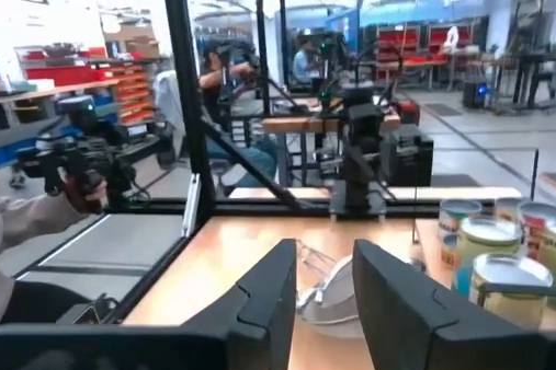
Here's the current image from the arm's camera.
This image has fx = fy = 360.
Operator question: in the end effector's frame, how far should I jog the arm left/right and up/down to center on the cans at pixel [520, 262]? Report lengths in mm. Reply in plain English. Aligning the claw with the cans at pixel [520, 262] in the tool frame takes 222 millimetres to the right and 133 millimetres down.
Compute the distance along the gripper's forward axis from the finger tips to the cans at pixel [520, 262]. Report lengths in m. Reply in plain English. Ignoring sideways offset, the cans at pixel [520, 262] is ahead of the fingertips along the tool axis by 0.222 metres.
